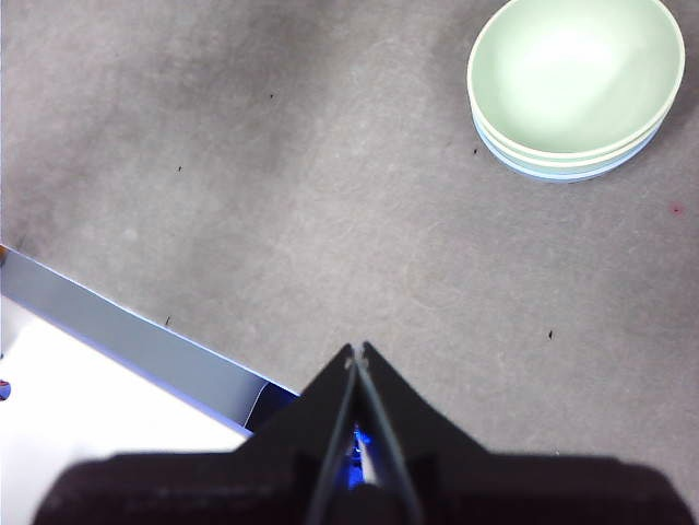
(1) Looking at this photo, is pixel (309, 362) farther from the camera than pixel (651, 91)?
A) No
B) Yes
Solution: B) Yes
(2) Looking at this photo, is pixel (520, 219) farther from the camera than pixel (205, 70)?
A) No
B) Yes
Solution: A) No
(3) Looking at this photo, is pixel (258, 58) farther from the camera than pixel (464, 188)?
A) Yes
B) No
Solution: A) Yes
